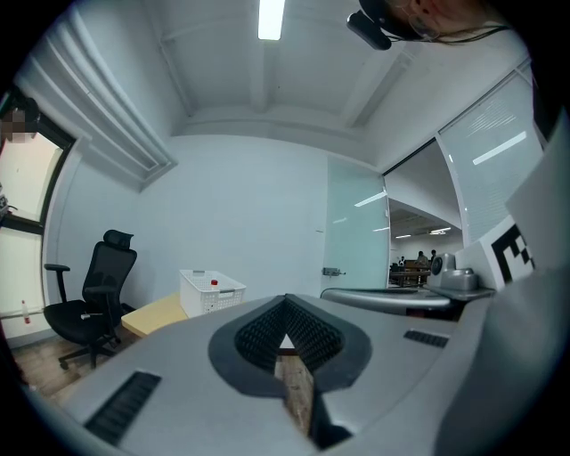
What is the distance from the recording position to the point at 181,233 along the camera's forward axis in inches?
48.99

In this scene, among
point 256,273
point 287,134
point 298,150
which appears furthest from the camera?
point 287,134

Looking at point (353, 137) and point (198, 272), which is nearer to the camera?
point (198, 272)

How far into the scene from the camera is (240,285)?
70.4cm

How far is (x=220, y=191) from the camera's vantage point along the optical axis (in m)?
1.38

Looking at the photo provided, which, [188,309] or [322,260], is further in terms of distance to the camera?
[322,260]

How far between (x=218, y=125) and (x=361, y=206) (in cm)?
240.8

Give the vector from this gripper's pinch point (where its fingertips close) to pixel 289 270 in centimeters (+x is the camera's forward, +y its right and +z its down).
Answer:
(122.2, 3.5, 37.4)

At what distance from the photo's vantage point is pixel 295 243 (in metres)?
1.39

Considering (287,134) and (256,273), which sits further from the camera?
(287,134)

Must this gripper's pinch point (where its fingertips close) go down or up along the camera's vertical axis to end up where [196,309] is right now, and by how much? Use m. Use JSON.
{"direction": "down", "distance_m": 0.312}

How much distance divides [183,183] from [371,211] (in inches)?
92.61

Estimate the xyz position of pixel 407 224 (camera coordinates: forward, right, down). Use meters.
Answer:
(3.875, 4.389, -0.129)

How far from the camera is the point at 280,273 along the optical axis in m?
1.31

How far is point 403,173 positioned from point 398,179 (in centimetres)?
25.5

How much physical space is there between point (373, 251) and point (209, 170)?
7.180ft

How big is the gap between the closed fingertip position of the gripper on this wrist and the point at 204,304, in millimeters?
572

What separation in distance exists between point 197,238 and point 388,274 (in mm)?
2297

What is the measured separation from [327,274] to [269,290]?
59.9cm

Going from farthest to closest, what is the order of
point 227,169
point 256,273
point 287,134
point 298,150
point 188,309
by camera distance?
point 287,134, point 298,150, point 227,169, point 256,273, point 188,309

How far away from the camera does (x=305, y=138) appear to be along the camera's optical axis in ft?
6.09

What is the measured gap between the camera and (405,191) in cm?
194.4

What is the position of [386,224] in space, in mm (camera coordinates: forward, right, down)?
(1524, 1314, -47)

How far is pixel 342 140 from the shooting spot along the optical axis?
1.94 metres

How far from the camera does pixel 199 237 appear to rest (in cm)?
126.6

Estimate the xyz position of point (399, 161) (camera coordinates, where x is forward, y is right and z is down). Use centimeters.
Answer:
(132.2, 146.8, -86.5)

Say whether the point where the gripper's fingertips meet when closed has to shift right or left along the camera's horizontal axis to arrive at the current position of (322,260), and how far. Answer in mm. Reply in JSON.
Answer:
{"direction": "right", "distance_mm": 390}
